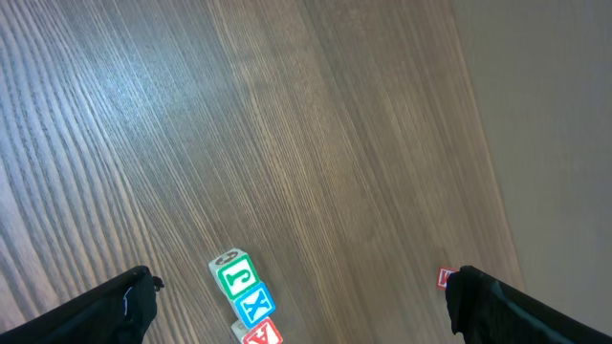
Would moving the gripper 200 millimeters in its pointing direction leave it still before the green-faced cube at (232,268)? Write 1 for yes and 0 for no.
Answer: 0
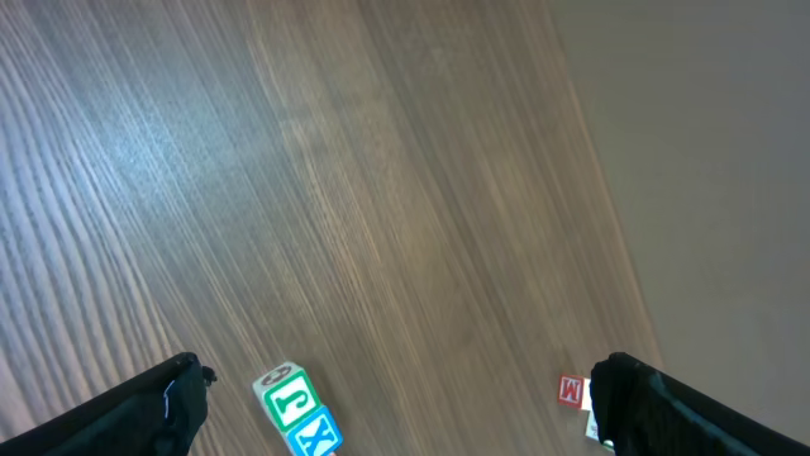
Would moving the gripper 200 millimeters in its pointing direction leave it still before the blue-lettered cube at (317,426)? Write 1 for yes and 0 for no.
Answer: 0
